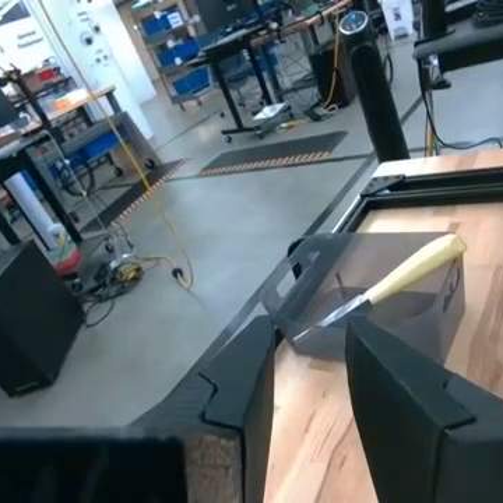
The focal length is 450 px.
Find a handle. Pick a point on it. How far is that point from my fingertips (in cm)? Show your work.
Where the fingertips would meet: pixel (311, 334), depth ≈ 11.0 cm
Handle: pixel (447, 246), depth ≈ 43.9 cm
Ahead = object depth - fingertip depth = 43.9 - 11.0 = 32.9 cm
Right of the fingertips ≈ 16.3 cm
Down from the fingertips ≈ -2.8 cm
Straight-line distance = sqrt(ahead^2 + right^2 + down^2) = sqrt(32.9^2 + 16.3^2 + (-2.8)^2) = 36.8 cm
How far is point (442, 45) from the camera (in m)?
0.928
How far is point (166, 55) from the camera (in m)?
5.438
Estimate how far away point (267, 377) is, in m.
0.081
